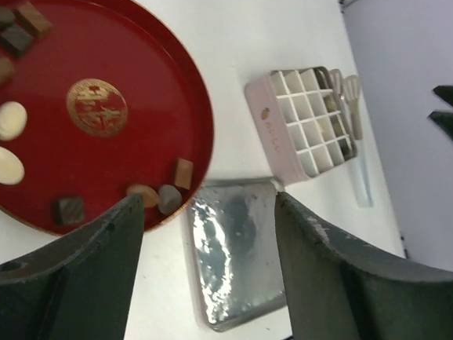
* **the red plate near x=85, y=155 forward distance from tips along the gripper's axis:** 5.9 inches
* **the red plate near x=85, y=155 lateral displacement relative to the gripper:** Left: 5.3 inches
